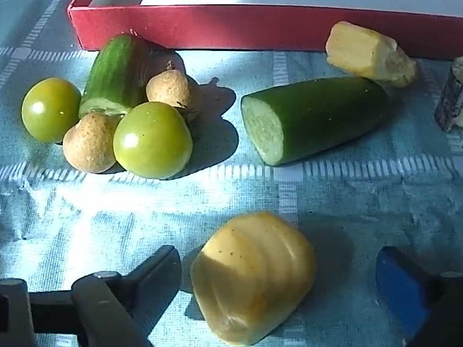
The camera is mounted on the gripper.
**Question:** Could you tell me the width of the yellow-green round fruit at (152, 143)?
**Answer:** About 3.4 cm.

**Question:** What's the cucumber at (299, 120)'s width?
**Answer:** Somewhere near 3.2 cm.

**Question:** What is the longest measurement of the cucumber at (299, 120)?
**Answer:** Approximately 7.0 cm.

